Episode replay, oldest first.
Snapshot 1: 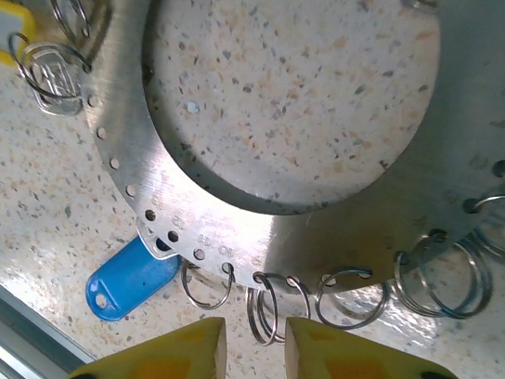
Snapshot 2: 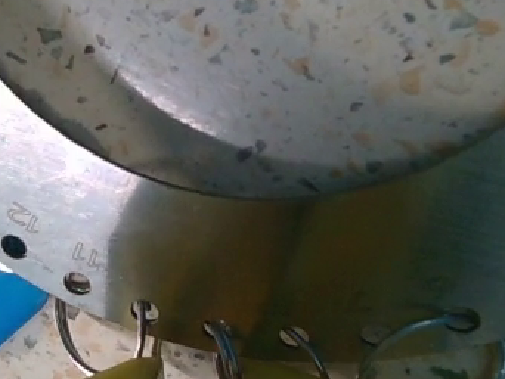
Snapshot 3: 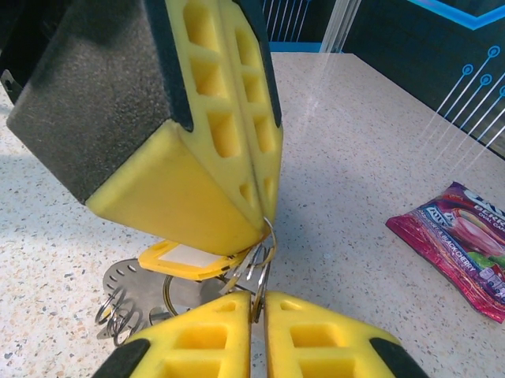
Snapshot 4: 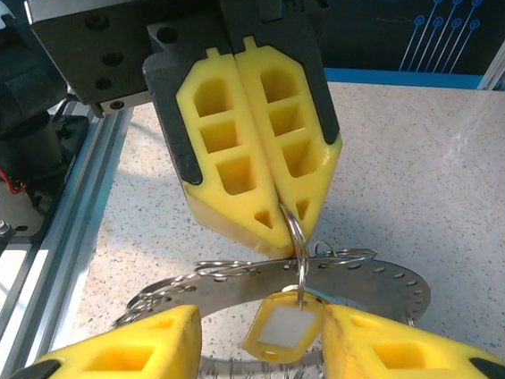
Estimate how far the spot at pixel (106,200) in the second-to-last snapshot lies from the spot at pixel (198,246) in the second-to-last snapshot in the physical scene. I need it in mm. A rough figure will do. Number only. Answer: 26
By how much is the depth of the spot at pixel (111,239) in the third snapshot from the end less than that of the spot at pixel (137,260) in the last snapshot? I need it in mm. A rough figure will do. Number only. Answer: 237
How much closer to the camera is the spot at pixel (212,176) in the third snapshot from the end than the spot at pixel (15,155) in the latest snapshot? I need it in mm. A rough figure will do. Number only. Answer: 248
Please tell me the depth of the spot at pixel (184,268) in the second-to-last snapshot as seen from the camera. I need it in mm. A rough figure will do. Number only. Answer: 101
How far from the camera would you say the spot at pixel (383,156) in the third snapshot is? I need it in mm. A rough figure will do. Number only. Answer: 440
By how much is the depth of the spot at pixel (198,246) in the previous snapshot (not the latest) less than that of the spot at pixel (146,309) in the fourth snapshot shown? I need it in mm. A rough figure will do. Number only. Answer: 39
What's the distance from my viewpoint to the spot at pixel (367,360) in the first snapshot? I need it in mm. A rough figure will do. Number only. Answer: 70
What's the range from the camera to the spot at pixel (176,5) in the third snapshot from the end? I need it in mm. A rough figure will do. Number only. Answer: 78
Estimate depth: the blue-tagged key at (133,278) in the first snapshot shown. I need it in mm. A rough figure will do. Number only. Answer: 138
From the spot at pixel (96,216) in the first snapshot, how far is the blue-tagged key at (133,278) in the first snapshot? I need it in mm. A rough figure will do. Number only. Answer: 31
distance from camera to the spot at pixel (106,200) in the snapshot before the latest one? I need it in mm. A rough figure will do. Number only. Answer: 65
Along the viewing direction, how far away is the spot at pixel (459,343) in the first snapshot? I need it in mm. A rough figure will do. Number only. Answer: 107
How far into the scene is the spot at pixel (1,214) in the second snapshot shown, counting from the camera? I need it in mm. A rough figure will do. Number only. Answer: 91
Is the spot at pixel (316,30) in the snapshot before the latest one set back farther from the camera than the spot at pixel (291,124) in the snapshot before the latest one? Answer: yep
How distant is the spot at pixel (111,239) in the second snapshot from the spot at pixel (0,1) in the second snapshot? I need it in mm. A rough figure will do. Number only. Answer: 40
